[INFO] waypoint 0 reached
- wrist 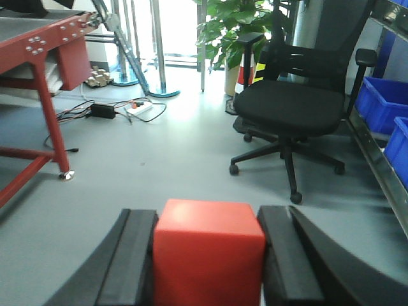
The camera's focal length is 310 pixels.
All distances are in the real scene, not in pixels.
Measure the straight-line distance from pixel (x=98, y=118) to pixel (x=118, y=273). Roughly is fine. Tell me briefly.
Between pixel (x=98, y=118) and pixel (x=118, y=273), the distance is 2.3 m.
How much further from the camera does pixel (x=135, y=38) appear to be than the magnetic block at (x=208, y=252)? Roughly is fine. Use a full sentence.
Taking the magnetic block at (x=208, y=252) as the reference, pixel (x=135, y=38) is farther away by 2.4 m.
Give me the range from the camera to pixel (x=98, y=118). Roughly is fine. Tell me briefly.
The distance from the camera to pixel (x=98, y=118) is 2.3 m.
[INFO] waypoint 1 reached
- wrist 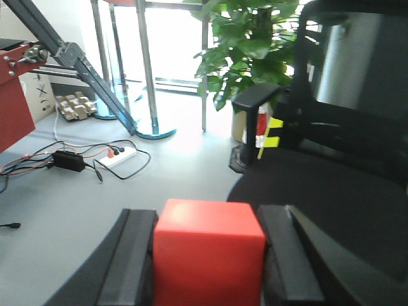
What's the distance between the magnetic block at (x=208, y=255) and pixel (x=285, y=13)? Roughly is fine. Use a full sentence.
Taking depth into account, the magnetic block at (x=208, y=255) and pixel (x=285, y=13) are 1.5 m apart.
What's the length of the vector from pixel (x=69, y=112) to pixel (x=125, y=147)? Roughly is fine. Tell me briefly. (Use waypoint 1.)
The distance from pixel (x=69, y=112) to pixel (x=125, y=147) is 0.6 m.
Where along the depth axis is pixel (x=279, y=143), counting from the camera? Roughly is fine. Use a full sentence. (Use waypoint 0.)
The distance between the camera and pixel (x=279, y=143) comes out to 1.7 m.
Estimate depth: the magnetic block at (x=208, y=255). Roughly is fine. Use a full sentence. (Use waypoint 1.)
The camera sees the magnetic block at (x=208, y=255) at a depth of 0.1 m.
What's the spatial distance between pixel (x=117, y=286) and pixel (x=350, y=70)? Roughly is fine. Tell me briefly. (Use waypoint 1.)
The distance of pixel (x=117, y=286) from pixel (x=350, y=70) is about 1.1 m.
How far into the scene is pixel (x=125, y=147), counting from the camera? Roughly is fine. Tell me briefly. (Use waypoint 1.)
Along the camera's viewing axis, pixel (x=125, y=147) is 1.9 m out.
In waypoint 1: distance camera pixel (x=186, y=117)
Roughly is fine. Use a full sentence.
From where the picture was taken, pixel (x=186, y=117) is about 2.3 m away.
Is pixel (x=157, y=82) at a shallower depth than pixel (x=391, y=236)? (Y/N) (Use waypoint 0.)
N
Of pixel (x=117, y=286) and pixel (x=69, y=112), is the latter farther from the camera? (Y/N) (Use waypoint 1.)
Y
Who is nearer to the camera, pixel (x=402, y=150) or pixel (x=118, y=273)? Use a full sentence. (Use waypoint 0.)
Between pixel (x=402, y=150) and pixel (x=118, y=273), the one more in the foreground is pixel (x=118, y=273).
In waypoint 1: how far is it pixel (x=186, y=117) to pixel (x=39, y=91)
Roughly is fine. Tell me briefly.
The distance from pixel (x=186, y=117) to pixel (x=39, y=91) is 1.0 m.
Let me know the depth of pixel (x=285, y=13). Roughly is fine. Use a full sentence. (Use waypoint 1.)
The distance between the camera and pixel (x=285, y=13) comes out to 1.4 m.
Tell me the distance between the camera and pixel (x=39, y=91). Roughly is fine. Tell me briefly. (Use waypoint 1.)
From the lens, pixel (x=39, y=91) is about 2.2 m away.
